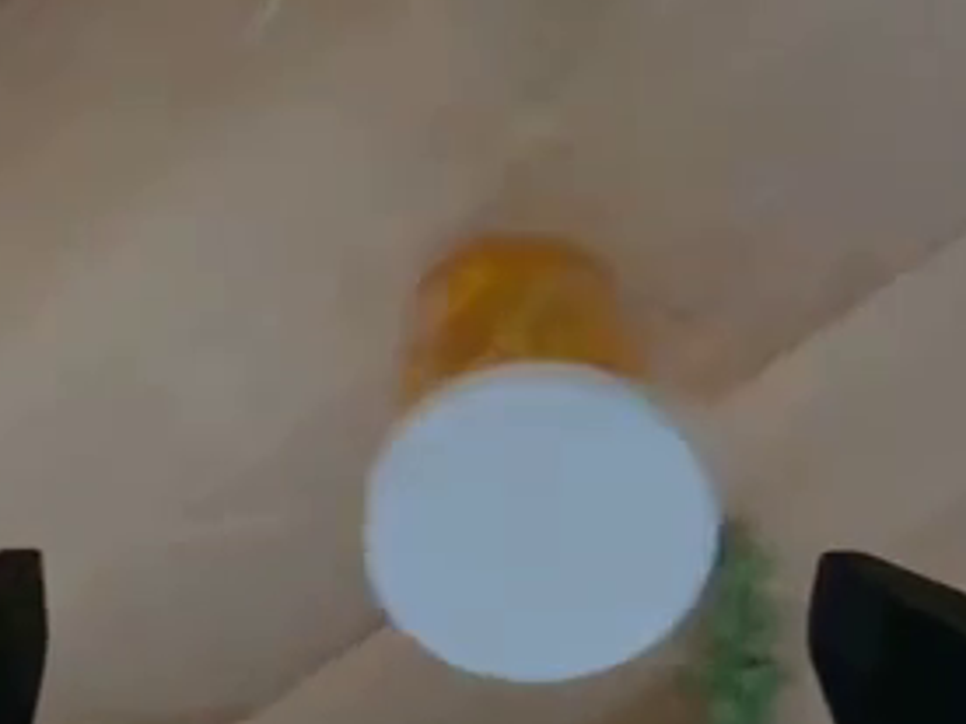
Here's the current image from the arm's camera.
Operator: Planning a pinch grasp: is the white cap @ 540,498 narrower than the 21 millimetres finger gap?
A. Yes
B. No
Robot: B. No
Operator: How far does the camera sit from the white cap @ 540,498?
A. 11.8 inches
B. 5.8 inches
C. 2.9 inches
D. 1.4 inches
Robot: B. 5.8 inches
